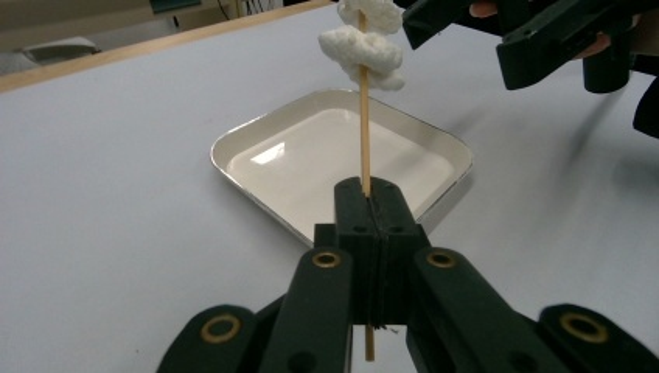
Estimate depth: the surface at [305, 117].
11.7 inches
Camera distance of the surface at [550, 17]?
5.4 inches
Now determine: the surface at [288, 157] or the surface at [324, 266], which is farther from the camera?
the surface at [288, 157]
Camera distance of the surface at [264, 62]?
15.4 inches
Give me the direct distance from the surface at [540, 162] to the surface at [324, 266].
10.6 inches
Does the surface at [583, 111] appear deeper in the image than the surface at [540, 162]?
yes
